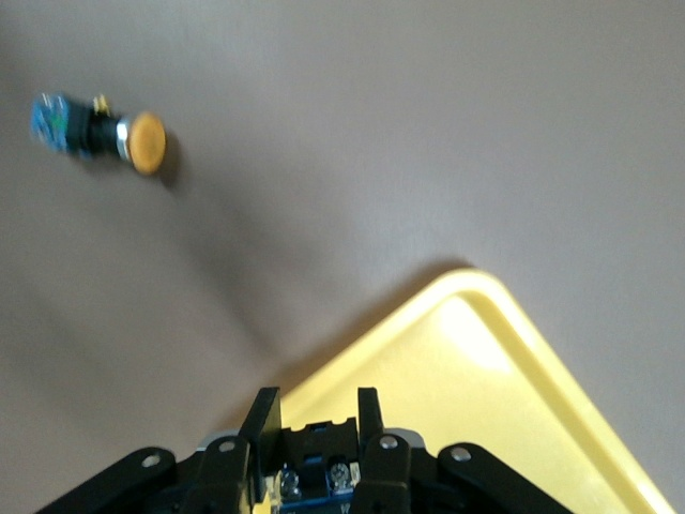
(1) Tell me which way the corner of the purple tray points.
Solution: The tray is yellow; its corner points up.
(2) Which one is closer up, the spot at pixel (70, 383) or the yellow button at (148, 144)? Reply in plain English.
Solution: The yellow button at (148, 144), by the look of it.
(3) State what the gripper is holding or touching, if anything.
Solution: The gripper doesn't appear to be holding anything.
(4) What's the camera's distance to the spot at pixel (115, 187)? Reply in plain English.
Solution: Approximately 0.30 m.
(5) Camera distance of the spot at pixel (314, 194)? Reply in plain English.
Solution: Estimated at 0.31 m.
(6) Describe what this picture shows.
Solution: A black gripper is over the corner of a yellow tray on a grey surface, with a small blue, black and yellow-orange object lying farther away.
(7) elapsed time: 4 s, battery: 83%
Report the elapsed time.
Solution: 4 s
